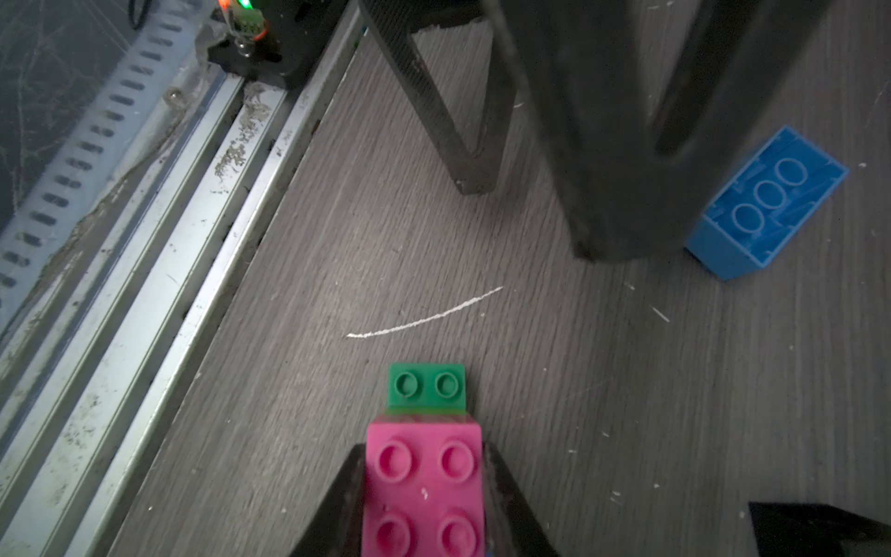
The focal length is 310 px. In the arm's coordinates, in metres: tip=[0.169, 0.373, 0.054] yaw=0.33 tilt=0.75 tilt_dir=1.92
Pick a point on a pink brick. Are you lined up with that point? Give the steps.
Pink brick: at (423, 481)
Where the gripper would land if it went straight down: (431, 458)
Gap right in the picture ~ -0.002 m
Gap up in the picture ~ -0.003 m
Picture right, in the arm's axes = (cos(yaw), sin(yaw)) = (cos(0.33), sin(0.33)) = (0.946, 0.324)
Picture up, in the arm's axes = (-sin(yaw), cos(yaw)) = (-0.324, 0.946)
Move = gap right * picture right + gap up * picture up = -0.002 * (0.946, 0.324) + (-0.003) * (-0.324, 0.946) = (-0.001, -0.003) m
New position = tip + move = (0.169, 0.373) + (-0.001, -0.003) = (0.168, 0.370) m
Distance to move = sqrt((-0.001)**2 + (-0.003)**2) = 0.003 m
Lined up (within 0.02 m)? 0.003 < 0.02, so yes
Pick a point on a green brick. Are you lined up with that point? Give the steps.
Green brick: at (428, 386)
Where the gripper would land if it went straight down: (431, 458)
Gap right in the picture ~ -0.002 m
Gap up in the picture ~ 0.020 m
Picture right, in the arm's axes = (cos(yaw), sin(yaw)) = (cos(0.33), sin(0.33)) = (0.946, 0.324)
Picture up, in the arm's axes = (-sin(yaw), cos(yaw)) = (-0.324, 0.946)
Move = gap right * picture right + gap up * picture up = -0.002 * (0.946, 0.324) + 0.020 * (-0.324, 0.946) = (-0.008, 0.018) m
New position = tip + move = (0.169, 0.373) + (-0.008, 0.018) = (0.161, 0.391) m
Distance to move = sqrt((-0.008)**2 + 0.018**2) = 0.01970 m
Lined up (within 0.02 m)? 0.01970 < 0.02, so yes
